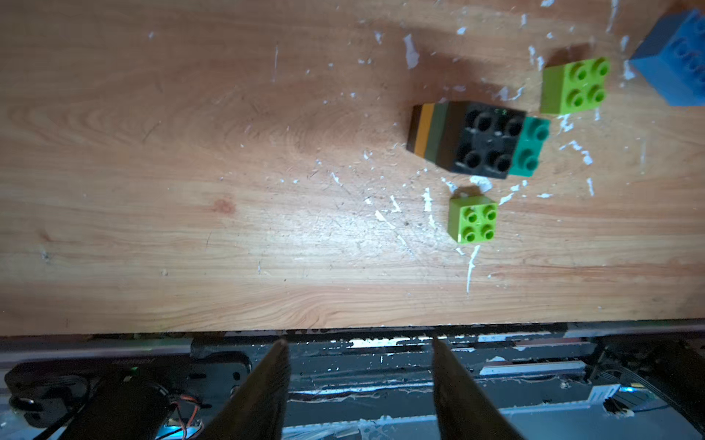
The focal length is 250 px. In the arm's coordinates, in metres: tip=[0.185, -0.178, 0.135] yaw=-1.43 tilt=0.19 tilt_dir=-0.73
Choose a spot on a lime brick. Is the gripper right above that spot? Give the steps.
Lime brick: at (574, 92)
Going straight down, the gripper lands at: (336, 225)
Gap right in the image ~ 0.170 m
Gap up in the image ~ 0.095 m
Image right, in the arm's axes = (cos(yaw), sin(yaw)) = (cos(-1.43), sin(-1.43)) = (0.140, -0.990)
Image up, in the arm's axes = (-sin(yaw), cos(yaw)) = (0.990, 0.140)
Move = gap right * image right + gap up * image up = 0.170 * (0.140, -0.990) + 0.095 * (0.990, 0.140) = (0.118, -0.155) m
Goal = tip + move = (0.185, -0.178) + (0.118, -0.155) = (0.303, -0.333) m
Length of the move = sqrt(0.118**2 + (-0.155)**2) = 0.195 m
Lined up (within 0.02 m)? 0.195 >= 0.02, so no
